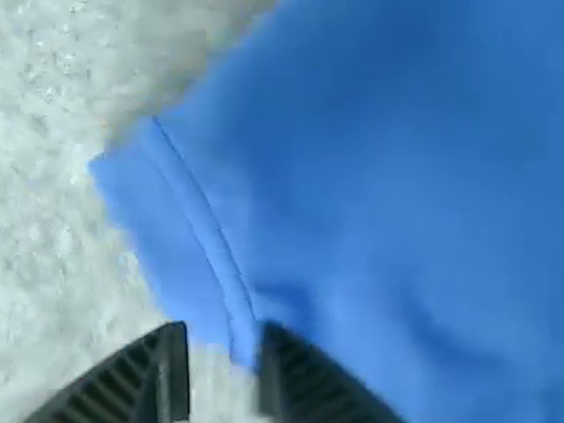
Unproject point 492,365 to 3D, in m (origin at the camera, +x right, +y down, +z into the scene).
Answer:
(0.060, 0.044, 0.190)

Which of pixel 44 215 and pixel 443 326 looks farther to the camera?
pixel 44 215

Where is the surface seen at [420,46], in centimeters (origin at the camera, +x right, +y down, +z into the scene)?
(3.7, -4.4, 17.8)

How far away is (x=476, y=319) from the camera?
0.617 feet

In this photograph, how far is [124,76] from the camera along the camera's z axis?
205 mm

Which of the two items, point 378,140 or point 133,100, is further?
point 133,100

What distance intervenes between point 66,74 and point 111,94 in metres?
0.017

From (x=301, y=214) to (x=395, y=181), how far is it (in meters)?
0.027

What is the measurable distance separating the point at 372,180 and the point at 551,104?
0.053 meters

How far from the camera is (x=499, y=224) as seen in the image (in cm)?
18.6

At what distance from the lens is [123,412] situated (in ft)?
0.332

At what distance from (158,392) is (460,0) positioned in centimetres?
12.9

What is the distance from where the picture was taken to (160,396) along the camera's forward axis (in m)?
0.116

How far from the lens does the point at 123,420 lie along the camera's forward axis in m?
0.100

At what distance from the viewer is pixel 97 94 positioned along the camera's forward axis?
0.207 m

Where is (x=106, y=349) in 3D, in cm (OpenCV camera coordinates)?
(-6.0, 4.8, 21.6)

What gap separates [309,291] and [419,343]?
1.39 inches

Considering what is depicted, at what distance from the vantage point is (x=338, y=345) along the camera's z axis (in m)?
0.183

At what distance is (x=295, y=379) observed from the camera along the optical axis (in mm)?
113

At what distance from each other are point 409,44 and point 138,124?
0.285 ft

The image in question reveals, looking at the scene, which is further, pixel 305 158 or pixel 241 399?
pixel 241 399
